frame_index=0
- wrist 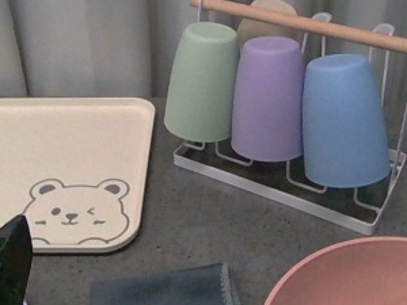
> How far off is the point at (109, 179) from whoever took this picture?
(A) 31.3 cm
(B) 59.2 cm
B
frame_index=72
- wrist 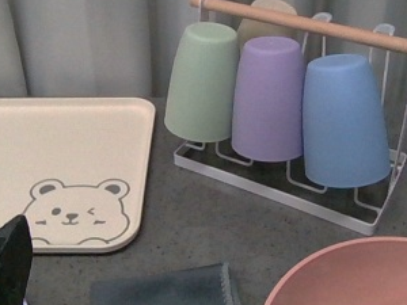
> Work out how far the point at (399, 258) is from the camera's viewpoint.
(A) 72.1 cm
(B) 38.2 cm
B
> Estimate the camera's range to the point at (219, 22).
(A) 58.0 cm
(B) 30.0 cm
A
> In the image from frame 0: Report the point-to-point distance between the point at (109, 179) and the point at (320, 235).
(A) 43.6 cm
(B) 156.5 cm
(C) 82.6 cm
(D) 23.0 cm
D
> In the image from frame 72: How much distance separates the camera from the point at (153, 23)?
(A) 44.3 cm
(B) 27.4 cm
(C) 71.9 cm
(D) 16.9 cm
C
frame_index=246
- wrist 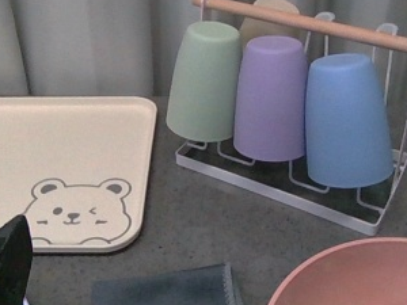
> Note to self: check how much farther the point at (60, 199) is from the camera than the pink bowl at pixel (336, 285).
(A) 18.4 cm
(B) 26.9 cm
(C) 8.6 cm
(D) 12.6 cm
A
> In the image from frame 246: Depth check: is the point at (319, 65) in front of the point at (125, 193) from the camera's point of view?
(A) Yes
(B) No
A
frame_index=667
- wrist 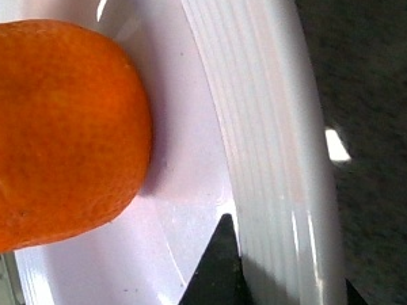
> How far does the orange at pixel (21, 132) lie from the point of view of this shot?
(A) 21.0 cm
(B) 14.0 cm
B
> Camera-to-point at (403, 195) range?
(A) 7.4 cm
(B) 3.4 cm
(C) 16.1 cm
C
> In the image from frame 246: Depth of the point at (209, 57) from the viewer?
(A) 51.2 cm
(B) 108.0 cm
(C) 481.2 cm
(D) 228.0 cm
A
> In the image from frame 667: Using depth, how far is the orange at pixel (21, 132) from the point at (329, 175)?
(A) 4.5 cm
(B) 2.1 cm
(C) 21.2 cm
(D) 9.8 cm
D
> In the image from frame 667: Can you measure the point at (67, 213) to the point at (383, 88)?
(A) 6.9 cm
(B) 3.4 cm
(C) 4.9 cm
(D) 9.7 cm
D
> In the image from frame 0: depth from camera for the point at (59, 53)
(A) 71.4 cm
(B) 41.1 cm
A
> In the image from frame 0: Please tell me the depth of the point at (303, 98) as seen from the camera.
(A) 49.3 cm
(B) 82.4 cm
A
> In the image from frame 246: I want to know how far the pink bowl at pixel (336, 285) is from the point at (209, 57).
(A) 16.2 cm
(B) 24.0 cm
B
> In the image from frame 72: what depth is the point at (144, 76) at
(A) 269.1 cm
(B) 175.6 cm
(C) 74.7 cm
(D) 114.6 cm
C
